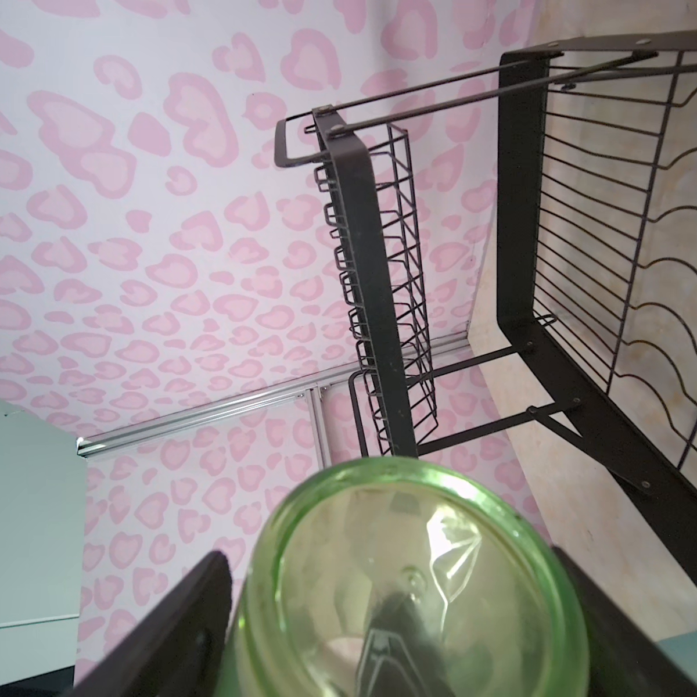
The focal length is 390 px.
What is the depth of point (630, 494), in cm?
32.1
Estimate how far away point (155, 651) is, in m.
0.066
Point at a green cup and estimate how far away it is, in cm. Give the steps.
Location: (407, 589)
Edges: (247, 577), (566, 577)
Apparent size = 566 - 247 = 319 px
Physical size ≈ 6.2 cm
Depth = focal length × physical size / apparent size = 390 × 6.2 / 319 = 7.6 cm
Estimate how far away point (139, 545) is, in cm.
84.5
